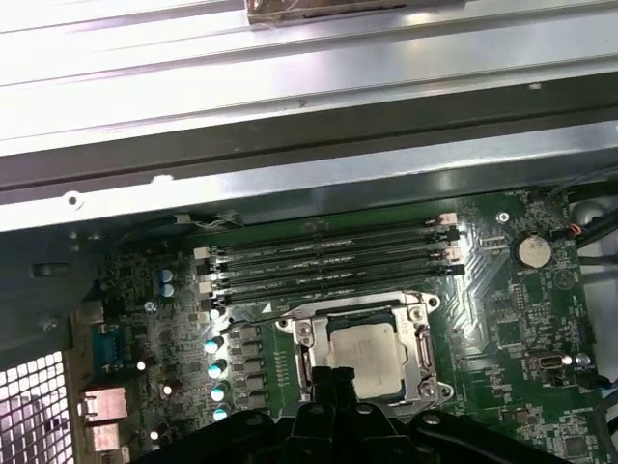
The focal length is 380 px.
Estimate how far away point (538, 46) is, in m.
0.269
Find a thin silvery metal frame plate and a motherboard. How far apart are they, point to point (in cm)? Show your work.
Thin silvery metal frame plate: pixel (410, 308), depth ~ 23.4 cm
Motherboard: pixel (449, 300), depth ~ 23.9 cm
Difference across the image ~ 2.6 cm
Depth difference = 23.9 - 23.4 = 0.5 cm
Distance = sqrt(difference across the image**2 + depth difference**2) = sqrt(2.6**2 + 0.5**2) = 2.6 cm
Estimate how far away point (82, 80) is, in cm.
27.2
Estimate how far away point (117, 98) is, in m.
0.272
